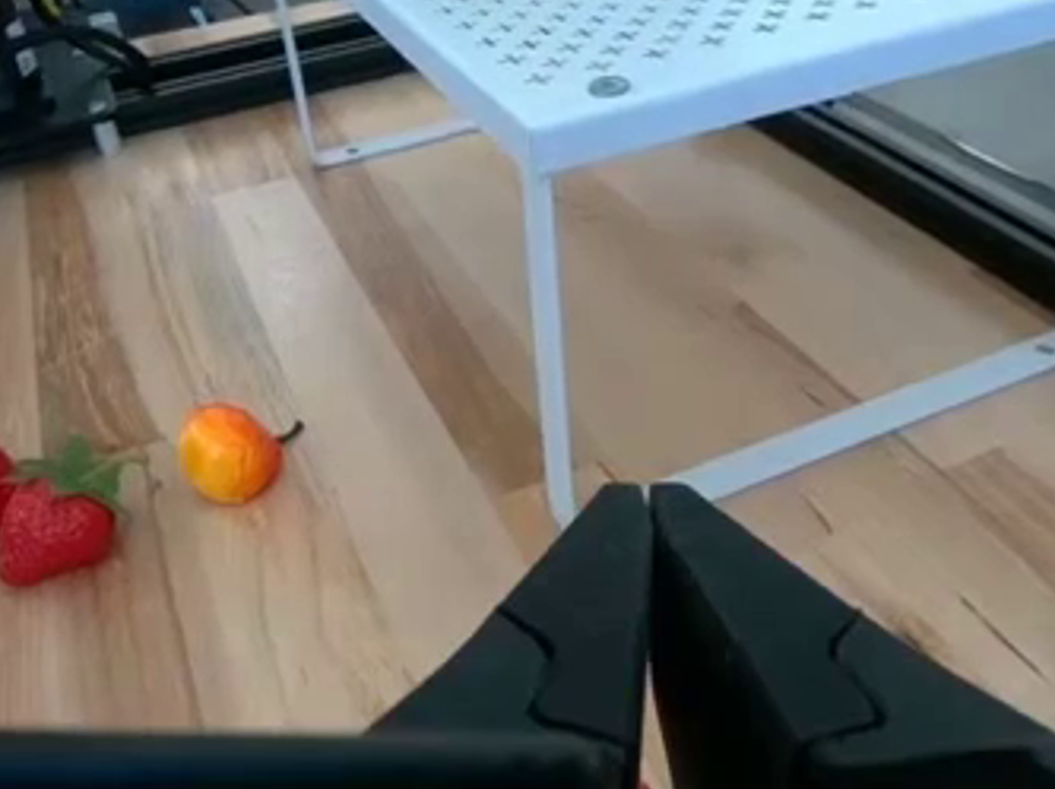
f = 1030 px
Distance of the small orange fruit at pixel (226, 442) from the lens?
Options: 11.9 cm | 16.6 cm | 23.3 cm | 32.7 cm
Answer:
32.7 cm
From the image, estimate how long the strawberry at pixel (58, 524) really is.
Options: 6.8 cm | 4.4 cm
Answer:
4.4 cm
open gripper how much for the strawberry at pixel (58, 524)?
Options: 0.8 cm | 0.4 cm | 1.5 cm | 3.0 cm
Answer:
3.0 cm
Not the pixel distance, the real one: how far is the white perforated metal stand at pixel (670, 7) from the strawberry at pixel (58, 524)?
Options: 14.4 cm | 23.2 cm | 37.5 cm
Answer:
23.2 cm
the depth at the strawberry at pixel (58, 524)?
Options: 30.3 cm | 44.8 cm
Answer:
30.3 cm
